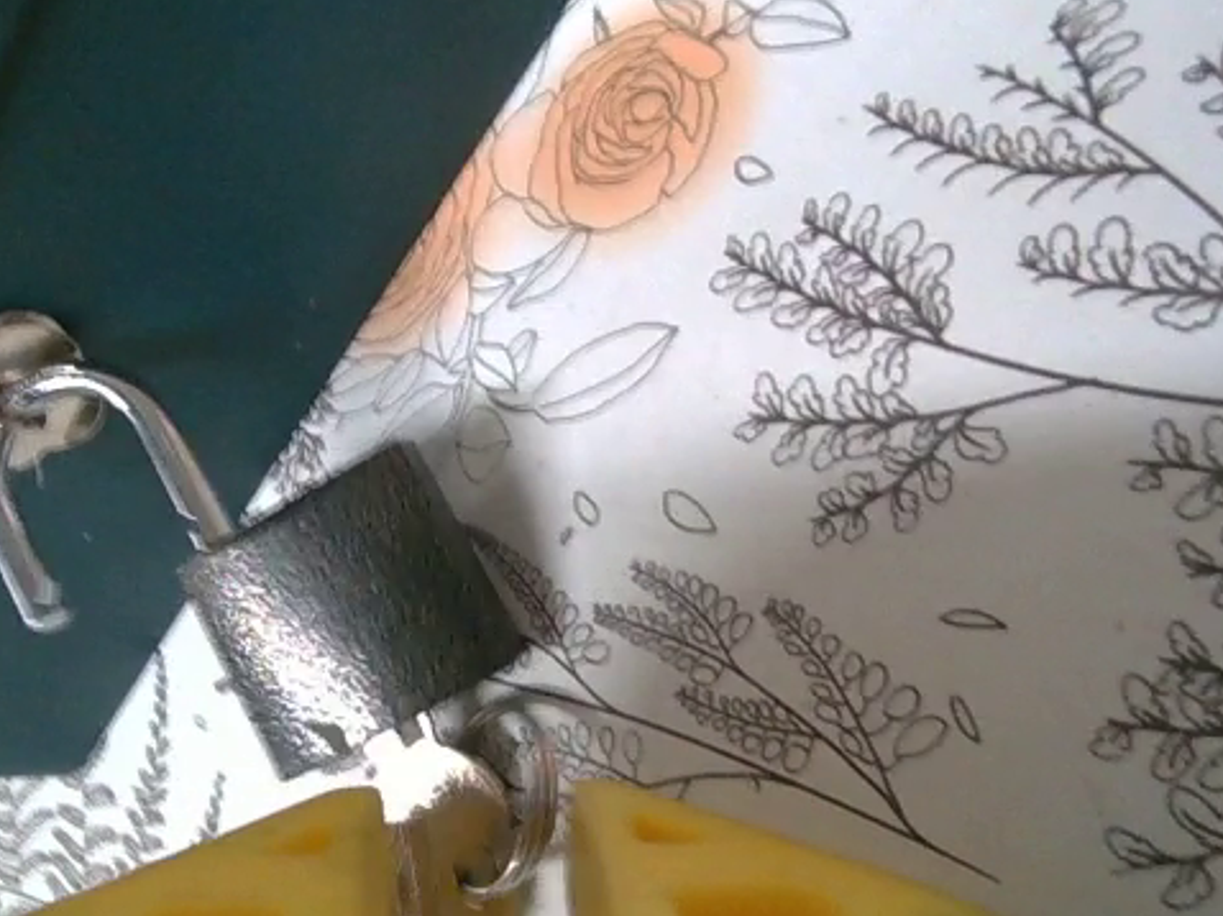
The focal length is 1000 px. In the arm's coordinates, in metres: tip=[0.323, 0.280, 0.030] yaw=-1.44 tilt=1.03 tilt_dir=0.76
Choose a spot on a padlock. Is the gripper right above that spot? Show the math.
Padlock: at (356, 605)
Going straight down, the gripper lands at: (590, 823)
Gap right in the image ~ -0.015 m
Gap up in the image ~ 0.023 m
Image right, in the arm's axes = (cos(yaw), sin(yaw)) = (cos(-1.44), sin(-1.44)) = (0.130, -0.991)
Image up, in the arm's axes = (-sin(yaw), cos(yaw)) = (0.991, 0.130)
Move = gap right * image right + gap up * image up = -0.015 * (0.130, -0.991) + 0.023 * (0.991, 0.130) = (0.021, 0.018) m
Target = tip + move = (0.323, 0.280) + (0.021, 0.018) = (0.344, 0.298) m
Length of the move = sqrt(0.021**2 + 0.018**2) = 0.028 m
Lined up (within 0.02 m)? 0.028 >= 0.02, so no
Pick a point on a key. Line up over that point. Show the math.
Key: at (441, 873)
Going straight down, the gripper lands at: (590, 823)
Gap right in the image ~ -0.015 m
Gap up in the image ~ -0.005 m
Image right, in the arm's axes = (cos(yaw), sin(yaw)) = (cos(-1.44), sin(-1.44)) = (0.130, -0.991)
Image up, in the arm's axes = (-sin(yaw), cos(yaw)) = (0.991, 0.130)
Move = gap right * image right + gap up * image up = -0.015 * (0.130, -0.991) + (-0.005) * (0.991, 0.130) = (-0.007, 0.014) m
Target = tip + move = (0.323, 0.280) + (-0.007, 0.014) = (0.316, 0.294) m
Length of the move = sqrt((-0.007)**2 + 0.014**2) = 0.016 m
Already lined up (within 0.02 m)? 0.016 < 0.02, so yes
